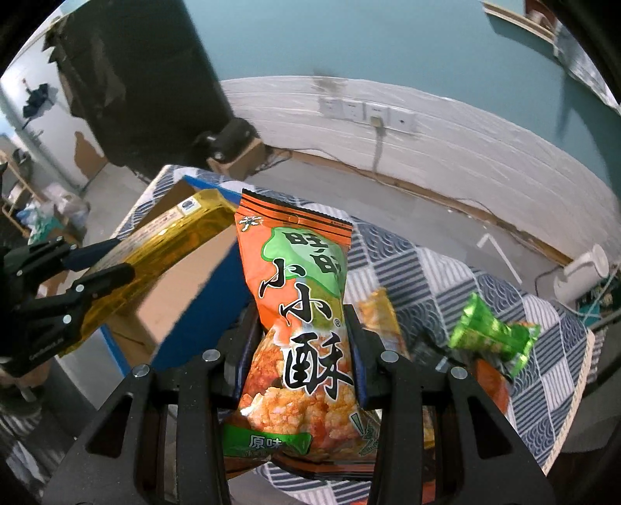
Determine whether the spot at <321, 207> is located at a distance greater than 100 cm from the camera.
no
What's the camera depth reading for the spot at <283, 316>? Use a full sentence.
From where the picture was taken, the spot at <283, 316> is about 8.9 cm away.
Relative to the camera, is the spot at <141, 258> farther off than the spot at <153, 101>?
no
